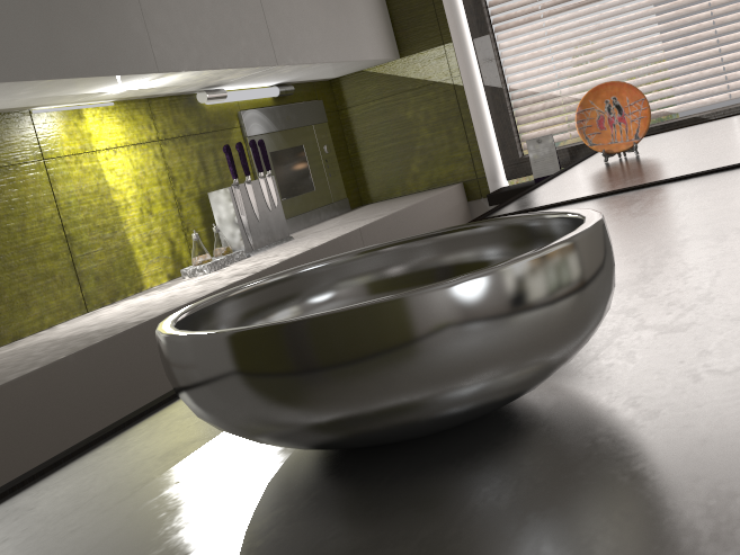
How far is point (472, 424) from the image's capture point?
635mm

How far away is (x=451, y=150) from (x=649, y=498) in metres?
3.63

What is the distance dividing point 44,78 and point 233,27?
0.87m

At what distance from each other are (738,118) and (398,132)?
5.17ft

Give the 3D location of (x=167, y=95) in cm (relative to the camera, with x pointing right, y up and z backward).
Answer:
(-63, 57, -306)

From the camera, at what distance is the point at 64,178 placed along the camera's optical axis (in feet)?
8.53

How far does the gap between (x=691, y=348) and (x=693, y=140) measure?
1933 millimetres

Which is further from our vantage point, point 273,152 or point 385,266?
point 273,152

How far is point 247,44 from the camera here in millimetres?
2916

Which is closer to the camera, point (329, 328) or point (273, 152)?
point (329, 328)

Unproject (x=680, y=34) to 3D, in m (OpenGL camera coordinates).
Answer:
(1.17, 0.92, -3.78)

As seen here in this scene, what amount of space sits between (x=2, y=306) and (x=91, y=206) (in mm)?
447

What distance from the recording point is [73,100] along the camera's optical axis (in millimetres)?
2586

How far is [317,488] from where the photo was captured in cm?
59

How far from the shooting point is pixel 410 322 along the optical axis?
0.54 m

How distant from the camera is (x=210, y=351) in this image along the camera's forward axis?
0.58 metres

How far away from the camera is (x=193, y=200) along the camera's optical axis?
3114mm

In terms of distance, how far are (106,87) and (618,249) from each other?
1.70m

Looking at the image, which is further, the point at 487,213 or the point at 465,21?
the point at 465,21

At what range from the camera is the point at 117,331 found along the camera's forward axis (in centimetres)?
202

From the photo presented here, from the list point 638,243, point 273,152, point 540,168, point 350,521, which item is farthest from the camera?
point 540,168

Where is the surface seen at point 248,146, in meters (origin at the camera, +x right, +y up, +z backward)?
(-0.42, 0.46, -3.46)

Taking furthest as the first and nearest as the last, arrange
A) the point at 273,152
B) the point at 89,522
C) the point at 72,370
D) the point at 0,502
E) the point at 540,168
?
1. the point at 540,168
2. the point at 273,152
3. the point at 72,370
4. the point at 0,502
5. the point at 89,522
